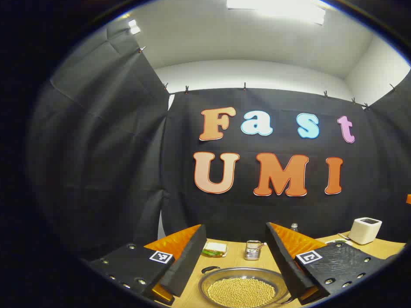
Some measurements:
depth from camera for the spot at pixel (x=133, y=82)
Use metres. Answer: 0.77 m.
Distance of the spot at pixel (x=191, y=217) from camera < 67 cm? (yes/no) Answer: No.
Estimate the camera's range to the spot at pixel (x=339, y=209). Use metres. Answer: 0.56 m.
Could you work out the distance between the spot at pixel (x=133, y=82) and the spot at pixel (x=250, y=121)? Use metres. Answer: 0.91 m.
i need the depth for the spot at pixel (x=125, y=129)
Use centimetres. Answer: 75 cm.
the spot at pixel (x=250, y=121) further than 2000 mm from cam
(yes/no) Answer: No.
